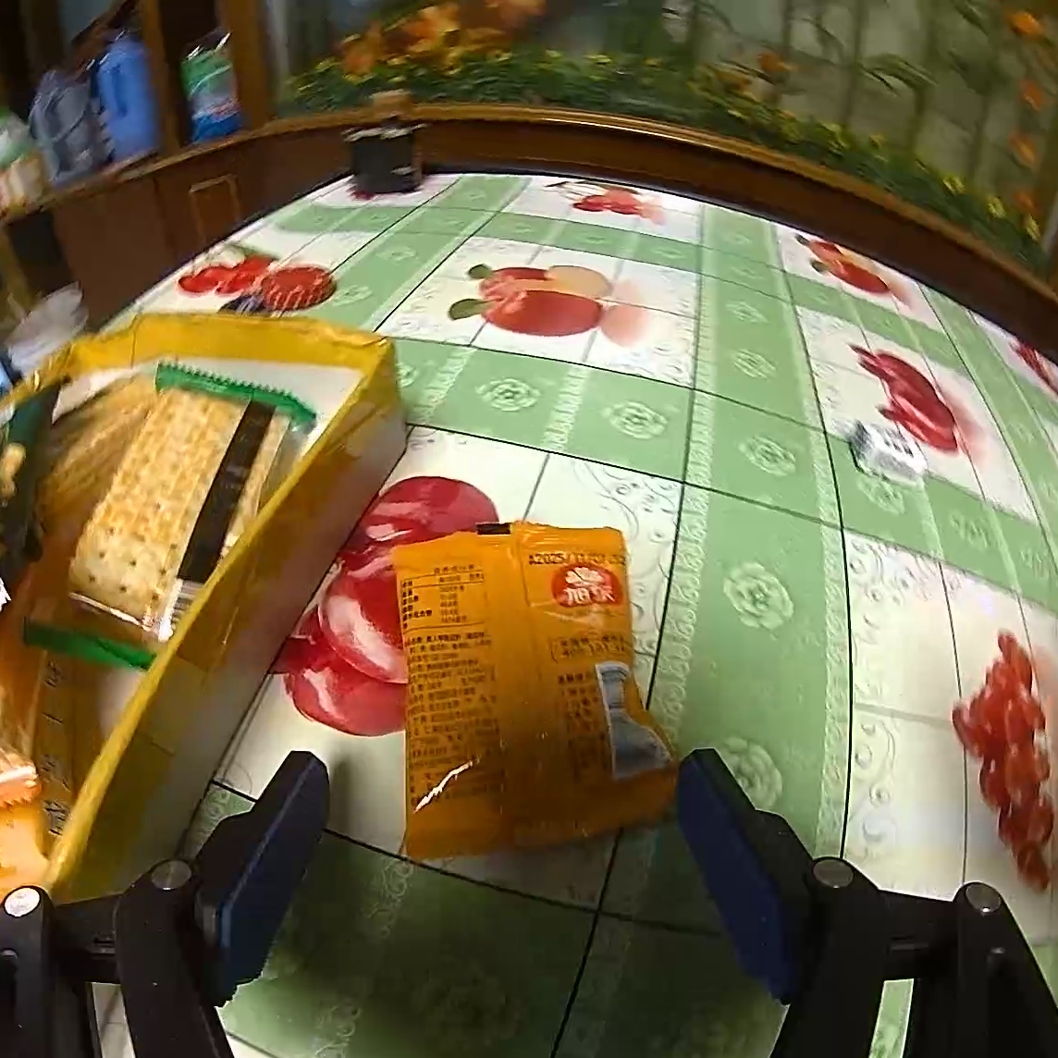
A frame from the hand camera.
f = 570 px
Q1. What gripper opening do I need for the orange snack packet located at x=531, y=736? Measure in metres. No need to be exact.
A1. 0.05 metres

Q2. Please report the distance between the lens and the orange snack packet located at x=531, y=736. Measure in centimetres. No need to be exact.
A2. 12 centimetres

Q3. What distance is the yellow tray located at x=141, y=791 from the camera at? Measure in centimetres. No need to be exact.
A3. 9 centimetres

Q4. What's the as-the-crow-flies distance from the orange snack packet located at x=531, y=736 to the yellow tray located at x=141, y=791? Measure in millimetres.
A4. 83 millimetres

